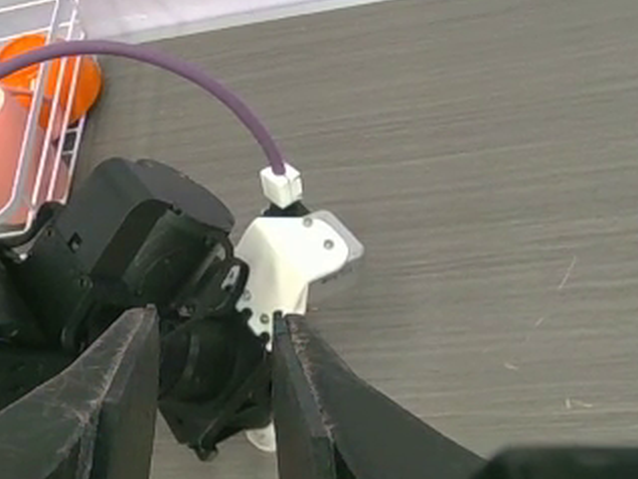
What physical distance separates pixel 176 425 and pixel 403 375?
0.558 feet

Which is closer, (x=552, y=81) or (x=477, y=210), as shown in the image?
(x=477, y=210)

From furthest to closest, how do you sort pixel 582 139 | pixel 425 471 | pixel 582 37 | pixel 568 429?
pixel 582 37, pixel 582 139, pixel 568 429, pixel 425 471

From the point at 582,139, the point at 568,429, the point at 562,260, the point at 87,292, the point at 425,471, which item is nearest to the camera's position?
the point at 425,471

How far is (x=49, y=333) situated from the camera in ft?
1.10

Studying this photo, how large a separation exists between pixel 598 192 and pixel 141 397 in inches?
20.59

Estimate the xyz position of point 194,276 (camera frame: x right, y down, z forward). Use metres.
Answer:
(-0.061, 0.018, 0.376)

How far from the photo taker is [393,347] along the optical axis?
1.836ft

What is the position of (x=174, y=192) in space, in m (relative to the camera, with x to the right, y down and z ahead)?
(-0.066, -0.022, 0.354)

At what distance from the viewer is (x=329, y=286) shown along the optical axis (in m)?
0.43

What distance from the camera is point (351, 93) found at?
0.70 m

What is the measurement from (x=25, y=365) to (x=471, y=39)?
52.1cm

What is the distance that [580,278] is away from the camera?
1.837ft

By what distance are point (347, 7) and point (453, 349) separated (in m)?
0.38

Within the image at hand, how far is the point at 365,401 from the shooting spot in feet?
0.33

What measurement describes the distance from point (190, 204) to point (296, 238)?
0.08 metres

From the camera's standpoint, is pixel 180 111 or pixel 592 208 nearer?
pixel 592 208

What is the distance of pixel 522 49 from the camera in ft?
2.26

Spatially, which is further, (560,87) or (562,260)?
(560,87)

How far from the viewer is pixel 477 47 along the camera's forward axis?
0.70 m

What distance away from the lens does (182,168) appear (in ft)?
2.28

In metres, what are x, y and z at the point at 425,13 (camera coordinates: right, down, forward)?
(0.096, -0.208, 0.738)

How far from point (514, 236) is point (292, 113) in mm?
227
